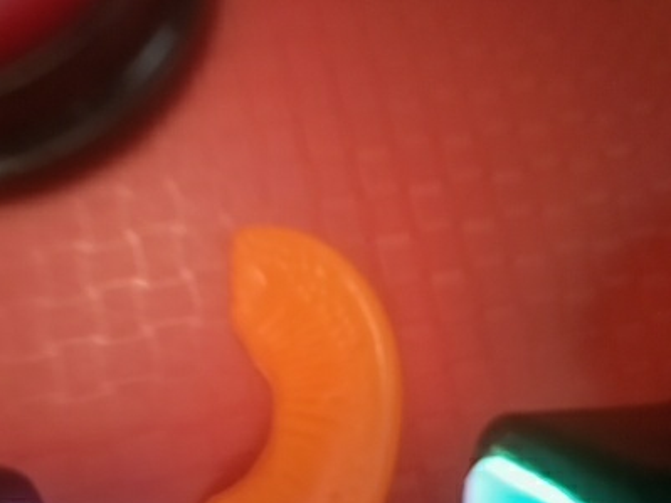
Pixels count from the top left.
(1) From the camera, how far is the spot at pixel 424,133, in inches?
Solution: ~4.3 inches
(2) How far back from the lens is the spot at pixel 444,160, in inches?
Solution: ~4.2 inches
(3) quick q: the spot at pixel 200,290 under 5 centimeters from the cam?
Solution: no
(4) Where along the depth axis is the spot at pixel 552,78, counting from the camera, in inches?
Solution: ~4.6 inches
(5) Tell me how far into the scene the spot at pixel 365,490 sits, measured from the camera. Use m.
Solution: ~0.079 meters
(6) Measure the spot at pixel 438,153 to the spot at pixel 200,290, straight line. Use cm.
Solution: ~5.1 centimeters
